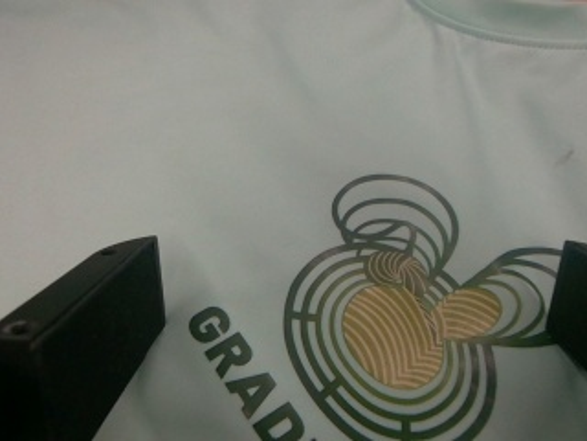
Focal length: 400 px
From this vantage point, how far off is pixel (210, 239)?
10.5 centimeters
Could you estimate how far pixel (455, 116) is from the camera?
12.2 centimeters
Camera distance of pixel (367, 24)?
14.3 centimeters
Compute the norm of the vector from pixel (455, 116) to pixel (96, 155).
10.9 centimeters
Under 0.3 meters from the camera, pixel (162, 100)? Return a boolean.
true
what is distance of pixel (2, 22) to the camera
15.1 centimeters
